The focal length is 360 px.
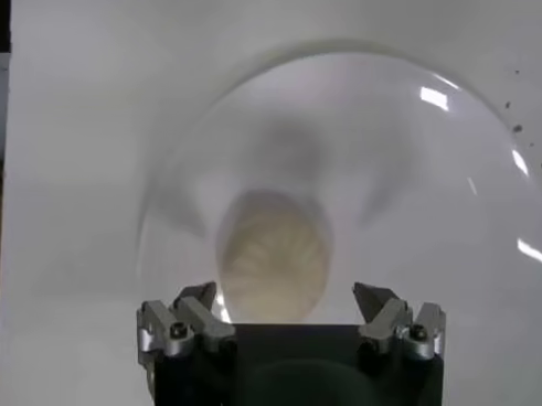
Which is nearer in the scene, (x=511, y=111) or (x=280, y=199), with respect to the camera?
(x=280, y=199)

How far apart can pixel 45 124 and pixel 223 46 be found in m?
0.144

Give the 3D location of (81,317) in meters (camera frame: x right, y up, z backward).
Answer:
(-0.141, -0.084, -0.265)

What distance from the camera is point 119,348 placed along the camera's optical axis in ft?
0.878

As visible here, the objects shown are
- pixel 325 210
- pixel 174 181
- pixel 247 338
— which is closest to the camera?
pixel 247 338

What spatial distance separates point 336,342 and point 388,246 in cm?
15.1

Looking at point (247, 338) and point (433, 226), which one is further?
point (433, 226)

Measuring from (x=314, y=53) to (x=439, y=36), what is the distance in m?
0.108

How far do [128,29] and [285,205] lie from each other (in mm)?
178

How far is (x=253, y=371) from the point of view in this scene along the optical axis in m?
0.135

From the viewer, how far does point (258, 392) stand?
0.405 feet

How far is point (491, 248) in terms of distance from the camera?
0.973 ft

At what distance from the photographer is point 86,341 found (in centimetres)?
26.5

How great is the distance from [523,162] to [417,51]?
4.85 inches

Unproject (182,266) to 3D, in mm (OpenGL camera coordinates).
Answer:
(-65, -46, -264)

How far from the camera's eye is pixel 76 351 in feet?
0.866

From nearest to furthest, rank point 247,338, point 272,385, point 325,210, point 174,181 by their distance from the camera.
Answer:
point 272,385
point 247,338
point 174,181
point 325,210

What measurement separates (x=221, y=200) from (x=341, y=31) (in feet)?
0.543

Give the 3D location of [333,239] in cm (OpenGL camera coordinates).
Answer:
(4.9, -2.9, -28.4)

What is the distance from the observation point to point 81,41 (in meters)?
0.266

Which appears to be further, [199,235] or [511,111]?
[511,111]

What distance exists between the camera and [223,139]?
26.0cm

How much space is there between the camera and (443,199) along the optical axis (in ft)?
0.958
